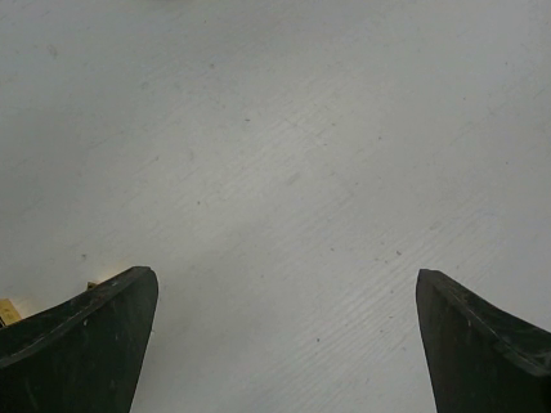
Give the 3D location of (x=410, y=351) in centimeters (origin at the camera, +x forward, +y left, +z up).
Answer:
(29.7, -8.1, -8.8)

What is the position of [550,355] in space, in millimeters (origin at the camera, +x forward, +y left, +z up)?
(79, -45, -24)

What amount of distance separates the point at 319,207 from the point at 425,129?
0.283ft

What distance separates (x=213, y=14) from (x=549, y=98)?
227 mm

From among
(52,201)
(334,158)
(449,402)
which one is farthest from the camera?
(334,158)

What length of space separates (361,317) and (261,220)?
8.2cm

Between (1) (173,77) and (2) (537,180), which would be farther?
(2) (537,180)

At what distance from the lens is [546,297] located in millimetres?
313

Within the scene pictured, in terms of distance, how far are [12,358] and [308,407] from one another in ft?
0.758

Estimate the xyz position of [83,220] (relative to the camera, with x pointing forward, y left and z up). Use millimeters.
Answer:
(285, 106, -8)

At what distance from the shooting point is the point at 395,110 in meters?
0.317

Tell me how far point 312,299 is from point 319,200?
2.32 inches

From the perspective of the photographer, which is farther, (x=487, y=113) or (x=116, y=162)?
(x=487, y=113)

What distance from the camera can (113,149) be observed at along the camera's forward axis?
29.2cm

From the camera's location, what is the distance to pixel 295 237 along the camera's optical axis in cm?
29.8

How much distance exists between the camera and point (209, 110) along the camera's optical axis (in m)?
0.302

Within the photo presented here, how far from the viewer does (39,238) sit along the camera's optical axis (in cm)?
28.1

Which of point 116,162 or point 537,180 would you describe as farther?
point 537,180

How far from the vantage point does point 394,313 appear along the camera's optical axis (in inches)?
11.78

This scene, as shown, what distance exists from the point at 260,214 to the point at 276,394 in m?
0.104

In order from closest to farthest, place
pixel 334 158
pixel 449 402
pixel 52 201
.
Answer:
pixel 449 402
pixel 52 201
pixel 334 158

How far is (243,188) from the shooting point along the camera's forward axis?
0.298 meters

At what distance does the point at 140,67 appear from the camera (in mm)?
301
